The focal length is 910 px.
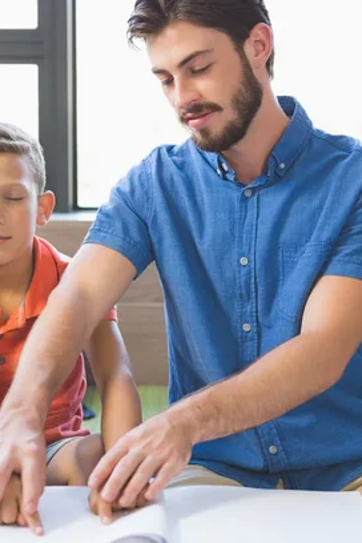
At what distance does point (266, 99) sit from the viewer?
1.60 m

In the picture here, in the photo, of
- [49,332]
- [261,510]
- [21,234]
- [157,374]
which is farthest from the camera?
[157,374]

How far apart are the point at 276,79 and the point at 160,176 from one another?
5.15 feet

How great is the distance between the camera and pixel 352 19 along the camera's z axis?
120 inches

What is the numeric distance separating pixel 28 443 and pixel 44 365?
0.76ft

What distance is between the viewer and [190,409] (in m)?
1.15

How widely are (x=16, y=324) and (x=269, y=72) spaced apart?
0.64 metres

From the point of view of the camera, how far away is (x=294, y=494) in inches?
43.8

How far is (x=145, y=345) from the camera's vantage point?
271cm

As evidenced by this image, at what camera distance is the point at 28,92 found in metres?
3.04

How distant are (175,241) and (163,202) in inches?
2.9

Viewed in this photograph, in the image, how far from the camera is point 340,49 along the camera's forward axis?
3.04 metres

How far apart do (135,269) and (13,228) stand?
0.22 metres

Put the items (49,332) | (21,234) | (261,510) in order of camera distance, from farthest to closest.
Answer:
(21,234) > (49,332) > (261,510)

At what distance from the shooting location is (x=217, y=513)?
103 cm

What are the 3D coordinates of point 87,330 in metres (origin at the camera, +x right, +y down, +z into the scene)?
(-0.15, 0.09, 1.42)

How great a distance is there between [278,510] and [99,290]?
1.83 ft

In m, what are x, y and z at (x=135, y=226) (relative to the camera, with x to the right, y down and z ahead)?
(-0.08, -0.08, 1.57)

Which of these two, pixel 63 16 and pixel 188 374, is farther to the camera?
pixel 63 16

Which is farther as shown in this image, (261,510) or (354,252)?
(354,252)

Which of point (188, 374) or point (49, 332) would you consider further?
point (188, 374)

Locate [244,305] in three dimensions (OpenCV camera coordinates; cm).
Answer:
(10, 6, 151)

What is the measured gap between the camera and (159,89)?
308 cm
